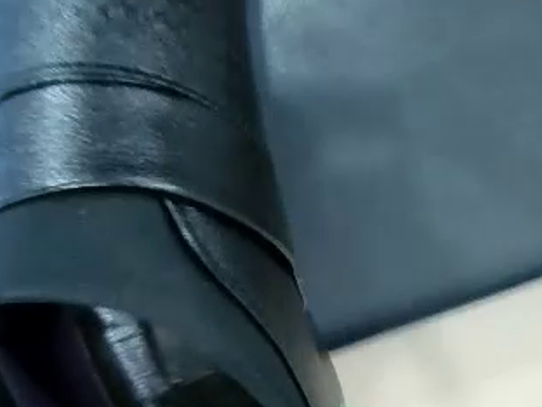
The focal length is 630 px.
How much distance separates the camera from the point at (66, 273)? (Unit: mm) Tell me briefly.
The camera is separated from the point at (66, 273) by 95 mm.
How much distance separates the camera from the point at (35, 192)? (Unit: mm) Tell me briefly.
The camera is separated from the point at (35, 192) by 102 mm.
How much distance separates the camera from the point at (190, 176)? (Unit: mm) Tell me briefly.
The camera is separated from the point at (190, 176) by 111 mm.
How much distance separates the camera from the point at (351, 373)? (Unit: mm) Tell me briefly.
The camera is separated from the point at (351, 373) by 339 mm.
